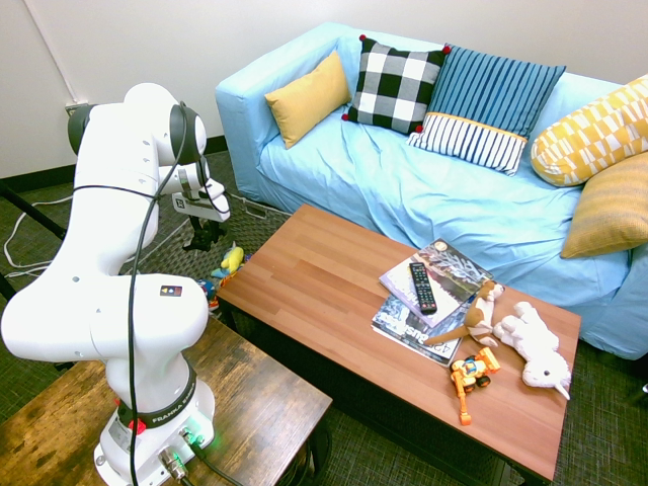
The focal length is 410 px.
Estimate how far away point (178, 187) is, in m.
1.099
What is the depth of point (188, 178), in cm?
109.1
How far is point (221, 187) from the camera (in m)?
1.229
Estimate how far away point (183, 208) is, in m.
1.295
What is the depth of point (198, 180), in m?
1.102
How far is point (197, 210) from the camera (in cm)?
127.0
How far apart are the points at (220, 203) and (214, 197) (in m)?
0.026
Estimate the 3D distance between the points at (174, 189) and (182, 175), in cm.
4.7
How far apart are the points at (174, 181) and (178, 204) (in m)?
0.224
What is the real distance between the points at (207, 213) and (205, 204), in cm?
3.0
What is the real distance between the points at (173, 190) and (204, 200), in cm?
12.7
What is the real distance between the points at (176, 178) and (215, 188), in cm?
14.9
